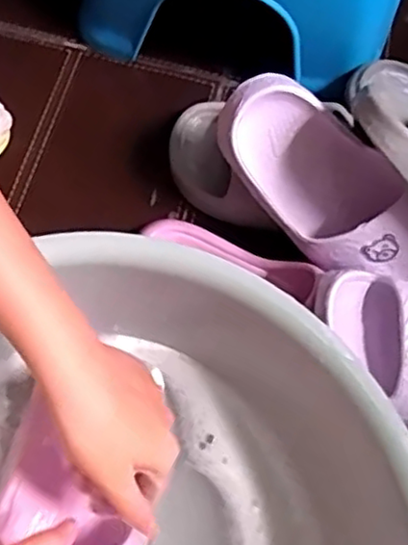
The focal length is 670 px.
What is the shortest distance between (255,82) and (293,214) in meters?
0.107

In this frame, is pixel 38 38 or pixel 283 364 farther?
pixel 38 38

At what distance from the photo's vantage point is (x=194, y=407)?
516 millimetres

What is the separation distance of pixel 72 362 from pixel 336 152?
0.287 meters

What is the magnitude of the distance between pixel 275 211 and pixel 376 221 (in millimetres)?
77

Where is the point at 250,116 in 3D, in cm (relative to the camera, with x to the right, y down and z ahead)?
(3.5, -12.0, 50.3)

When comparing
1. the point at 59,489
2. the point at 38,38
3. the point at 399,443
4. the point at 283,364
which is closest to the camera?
the point at 399,443

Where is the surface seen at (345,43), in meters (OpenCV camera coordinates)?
(0.133, -0.215, 0.616)

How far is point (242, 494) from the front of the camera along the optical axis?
1.634 feet

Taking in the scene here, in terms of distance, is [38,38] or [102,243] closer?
[102,243]

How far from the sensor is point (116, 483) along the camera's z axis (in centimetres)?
37.8

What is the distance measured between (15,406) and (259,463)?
18.0 centimetres

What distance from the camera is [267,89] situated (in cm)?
50.2

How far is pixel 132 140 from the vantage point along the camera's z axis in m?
0.648

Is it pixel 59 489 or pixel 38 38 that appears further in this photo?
pixel 38 38

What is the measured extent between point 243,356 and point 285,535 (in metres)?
0.127

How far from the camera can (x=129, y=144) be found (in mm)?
648

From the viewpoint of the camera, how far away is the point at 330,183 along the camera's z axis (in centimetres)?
56.3

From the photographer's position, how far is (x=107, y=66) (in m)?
0.650

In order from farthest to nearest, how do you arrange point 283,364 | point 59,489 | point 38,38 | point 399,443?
point 38,38
point 283,364
point 59,489
point 399,443

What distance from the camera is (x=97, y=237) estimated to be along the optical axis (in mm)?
429

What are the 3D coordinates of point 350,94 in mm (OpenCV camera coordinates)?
(133, -163, 606)

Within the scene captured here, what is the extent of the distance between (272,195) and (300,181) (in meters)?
0.055
